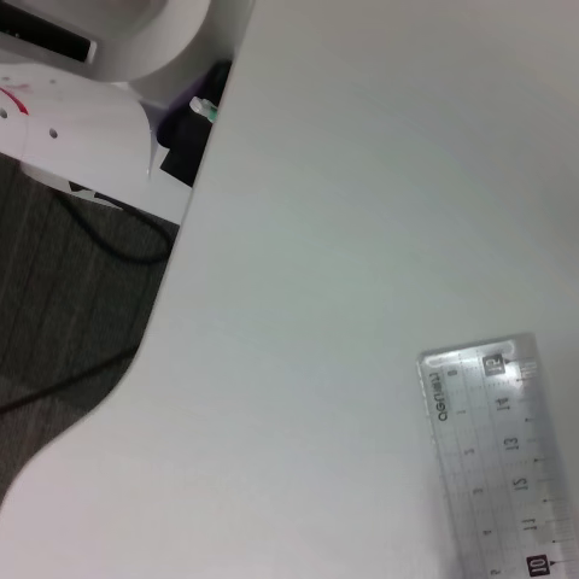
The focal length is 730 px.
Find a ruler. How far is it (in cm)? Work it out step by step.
Pixel: (501, 472)
Edges: (442, 479), (558, 453)
Apparent size = √((558 - 442)² + (479 - 453)²) = 119 px
True size ≈ 3.0 cm
Distance from the camera = focal length × true size / apparent size = 730 × 3.0 / 119 = 18.4 cm
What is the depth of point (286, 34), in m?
0.187
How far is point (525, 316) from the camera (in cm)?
18.5
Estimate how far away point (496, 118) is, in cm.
18.1
